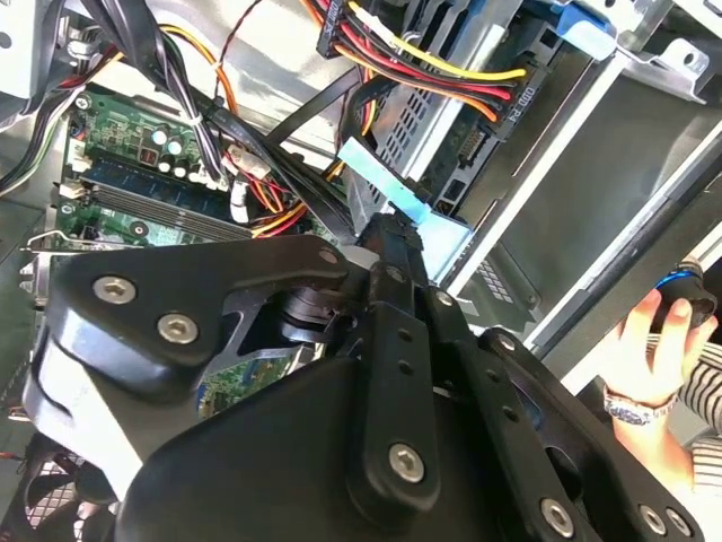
Tell me if the point at 524,104 is nearer to the camera than 30 centimetres.
=> Yes
Is the point at 715,376 nearer the camera than the point at 519,420, or is it the reverse?
=> The point at 519,420
Range to the point at 548,192? A rough figure will do. Say it as you would aloud.
=> Twenty-four centimetres
How much distance separates the camera from the point at 270,438? A rough figure will do. Say it as you would aloud.
=> Six centimetres
What is the distance between the camera and the point at 571,403? A rough figure will do. Say it as you would aloud.
=> Ten centimetres
